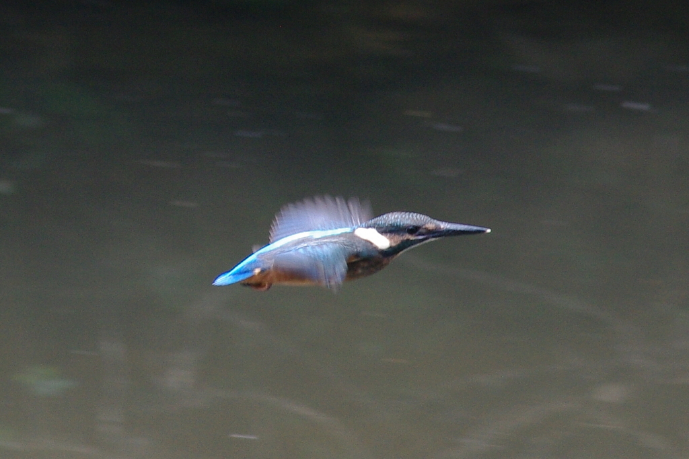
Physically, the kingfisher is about 165mm in length.
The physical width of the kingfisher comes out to 54mm.
